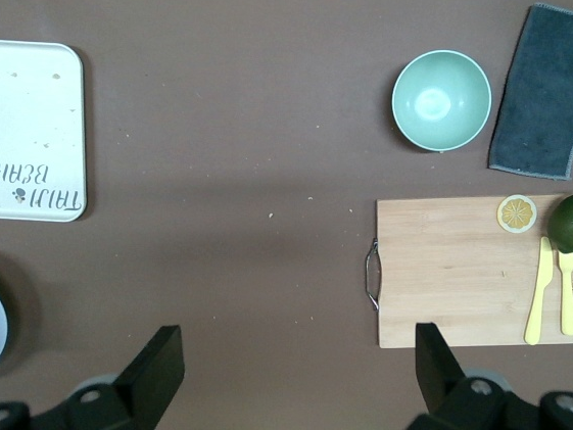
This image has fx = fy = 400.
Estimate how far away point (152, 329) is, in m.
0.631
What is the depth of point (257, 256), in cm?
61.1
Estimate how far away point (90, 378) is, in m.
0.645
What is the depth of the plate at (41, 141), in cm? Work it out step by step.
True size ~ 26.5 cm
Edge pixels: (41, 43), (41, 220)
Size in pixels = 220 - 43 = 177 px
Distance from the camera = focal length * true size / size in pixels = 400 * 26.5 / 177 = 59.9 cm
